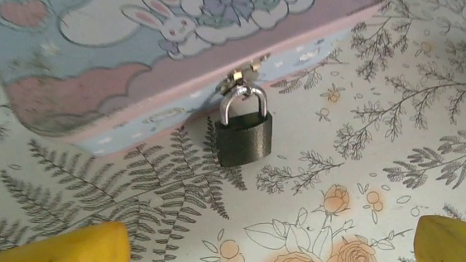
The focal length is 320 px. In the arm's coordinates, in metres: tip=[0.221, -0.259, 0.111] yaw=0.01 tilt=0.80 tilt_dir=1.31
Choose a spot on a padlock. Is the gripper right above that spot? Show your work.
Padlock: at (244, 134)
Spot straight below the gripper: (225, 229)
Gap right in the image ≈ 0.004 m
Gap up in the image ≈ 0.049 m
Image right, in the arm's axes = (cos(yaw), sin(yaw)) = (cos(0.01), sin(0.01)) = (1.000, 0.010)
Image up, in the arm's axes = (-sin(yaw), cos(yaw)) = (-0.010, 1.000)
Move = gap right × image right + gap up × image up = 0.004 × (1.000, 0.010) + 0.049 × (-0.010, 1.000) = (0.004, 0.049) m
New position = tip + move = (0.221, -0.259) + (0.004, 0.049) = (0.225, -0.210) m
Length of the move = √(0.004² + 0.049²) = 0.049 m
Lined up (within 0.02 m)? 0.049 ≥ 0.02, so no
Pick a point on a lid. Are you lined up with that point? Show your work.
Lid: at (122, 11)
Spot straight below the gripper: (225, 229)
Gap right in the image ≈ -0.054 m
Gap up in the image ≈ 0.083 m
Image right, in the arm's axes = (cos(yaw), sin(yaw)) = (cos(0.01), sin(0.01)) = (1.000, 0.010)
Image up, in the arm's axes = (-sin(yaw), cos(yaw)) = (-0.010, 1.000)
Move = gap right × image right + gap up × image up = -0.054 × (1.000, 0.010) + 0.083 × (-0.010, 1.000) = (-0.055, 0.082) m
New position = tip + move = (0.221, -0.259) + (-0.055, 0.082) = (0.166, -0.177) m
Length of the move = √((-0.055)² + 0.082²) = 0.099 m
Lined up (within 0.02 m)? 0.099 ≥ 0.02, so no
